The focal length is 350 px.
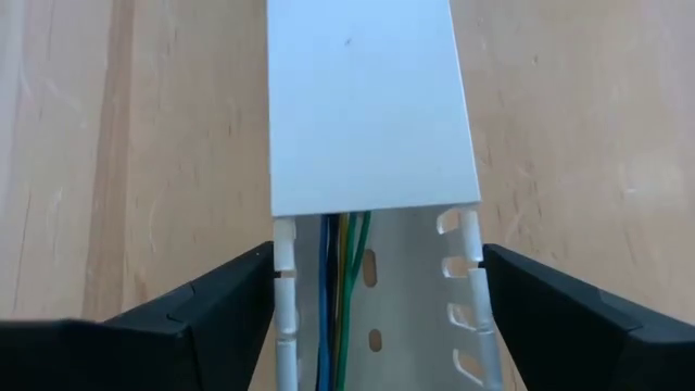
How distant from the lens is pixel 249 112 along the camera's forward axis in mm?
142

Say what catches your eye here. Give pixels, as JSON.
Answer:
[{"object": "cables", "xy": [342, 282]}]

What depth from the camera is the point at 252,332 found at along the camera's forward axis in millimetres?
83

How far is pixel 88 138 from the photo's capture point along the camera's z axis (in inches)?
5.41

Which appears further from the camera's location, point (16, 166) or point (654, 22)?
point (654, 22)

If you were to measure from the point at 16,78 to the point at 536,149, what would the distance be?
21.3 cm

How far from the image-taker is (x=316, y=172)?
86 mm

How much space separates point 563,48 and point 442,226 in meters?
0.098

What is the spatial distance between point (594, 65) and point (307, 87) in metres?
0.136

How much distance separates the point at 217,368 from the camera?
0.220 ft

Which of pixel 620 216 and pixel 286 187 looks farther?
pixel 620 216

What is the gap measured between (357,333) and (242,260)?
0.191 ft

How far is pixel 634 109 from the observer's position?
0.148 metres

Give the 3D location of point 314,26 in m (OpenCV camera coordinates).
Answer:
(-0.010, -0.046, 0.094)

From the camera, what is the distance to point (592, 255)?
0.442ft

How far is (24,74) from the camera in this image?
0.465 ft

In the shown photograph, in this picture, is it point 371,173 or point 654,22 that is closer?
point 371,173

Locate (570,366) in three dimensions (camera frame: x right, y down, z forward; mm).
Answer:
(44, 33, 69)
